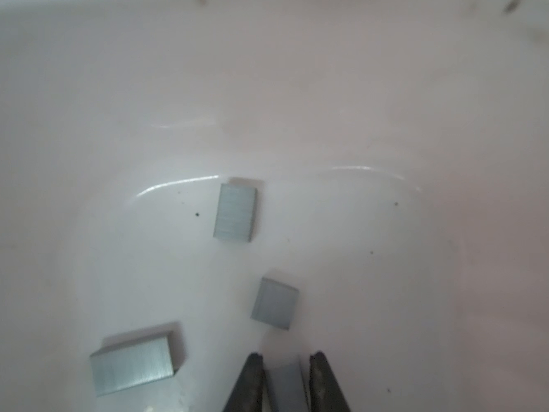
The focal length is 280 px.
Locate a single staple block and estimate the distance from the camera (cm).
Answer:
(287, 400), 9.3 cm

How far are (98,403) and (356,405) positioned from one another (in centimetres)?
9.0

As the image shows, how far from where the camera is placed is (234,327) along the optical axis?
9.8 cm

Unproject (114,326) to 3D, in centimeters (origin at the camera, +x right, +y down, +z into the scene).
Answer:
(-5.6, 4.0, 9.9)

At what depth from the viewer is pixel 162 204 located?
102mm

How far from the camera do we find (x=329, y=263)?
99 millimetres

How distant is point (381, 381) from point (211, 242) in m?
0.075

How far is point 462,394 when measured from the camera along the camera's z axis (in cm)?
9.4

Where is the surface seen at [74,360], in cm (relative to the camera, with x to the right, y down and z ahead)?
(-6.8, 4.9, 9.7)

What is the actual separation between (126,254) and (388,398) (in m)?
0.103

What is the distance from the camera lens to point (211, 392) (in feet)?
0.314

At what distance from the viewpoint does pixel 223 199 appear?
100 millimetres

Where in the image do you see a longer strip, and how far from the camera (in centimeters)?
(132, 363), 9.4 centimeters

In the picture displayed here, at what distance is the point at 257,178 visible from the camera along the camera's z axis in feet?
0.337

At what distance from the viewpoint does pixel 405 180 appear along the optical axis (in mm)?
101
